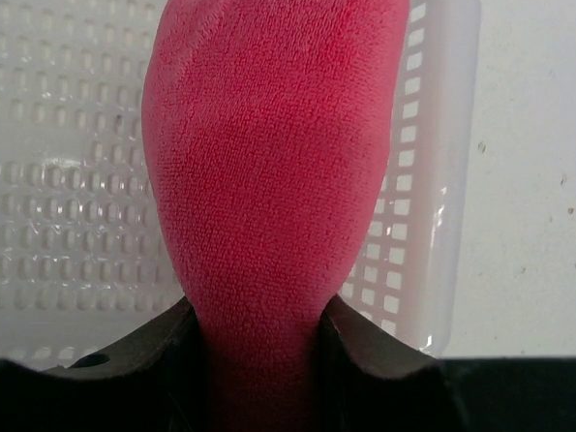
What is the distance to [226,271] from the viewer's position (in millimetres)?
98

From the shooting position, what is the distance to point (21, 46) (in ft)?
0.608

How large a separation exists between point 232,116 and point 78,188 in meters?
0.137

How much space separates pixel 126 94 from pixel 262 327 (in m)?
0.160

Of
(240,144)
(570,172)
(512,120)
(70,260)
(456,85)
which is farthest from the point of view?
(570,172)

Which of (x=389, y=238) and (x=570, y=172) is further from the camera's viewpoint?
(x=570, y=172)

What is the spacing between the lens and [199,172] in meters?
0.098

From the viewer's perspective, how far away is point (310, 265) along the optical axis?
9.9 cm

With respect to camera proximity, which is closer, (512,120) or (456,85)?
(456,85)

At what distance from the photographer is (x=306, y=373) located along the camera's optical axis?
0.102 m

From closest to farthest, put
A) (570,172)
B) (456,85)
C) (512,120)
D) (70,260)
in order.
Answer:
1. (456,85)
2. (70,260)
3. (512,120)
4. (570,172)

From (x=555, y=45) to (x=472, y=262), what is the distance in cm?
19.0

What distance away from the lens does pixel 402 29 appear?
108 millimetres

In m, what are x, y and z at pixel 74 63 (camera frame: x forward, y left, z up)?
(0.192, 0.110, 0.079)

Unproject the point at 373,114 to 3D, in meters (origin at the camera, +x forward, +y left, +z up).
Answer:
(0.102, -0.023, 0.027)

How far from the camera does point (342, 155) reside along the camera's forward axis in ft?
0.322

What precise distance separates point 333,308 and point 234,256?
0.031 meters

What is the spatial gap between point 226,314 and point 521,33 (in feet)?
1.052

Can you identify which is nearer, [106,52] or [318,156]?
[318,156]

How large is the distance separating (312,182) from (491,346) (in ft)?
0.885

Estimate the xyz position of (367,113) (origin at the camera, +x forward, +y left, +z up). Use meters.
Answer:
(0.101, -0.021, 0.027)

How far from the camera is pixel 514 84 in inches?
11.37

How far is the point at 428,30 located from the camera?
149 millimetres
